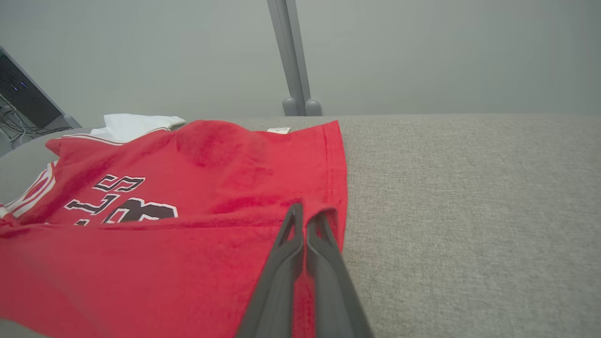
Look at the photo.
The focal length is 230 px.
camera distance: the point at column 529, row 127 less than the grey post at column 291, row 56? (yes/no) Yes
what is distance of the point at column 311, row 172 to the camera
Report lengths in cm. Approx. 20.0 cm
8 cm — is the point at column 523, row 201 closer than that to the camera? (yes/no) No
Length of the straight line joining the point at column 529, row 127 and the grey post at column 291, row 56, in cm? Approx. 45.7 cm
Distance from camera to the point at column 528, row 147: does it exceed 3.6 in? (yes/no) Yes
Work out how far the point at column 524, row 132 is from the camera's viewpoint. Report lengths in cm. Approx. 21.1 cm
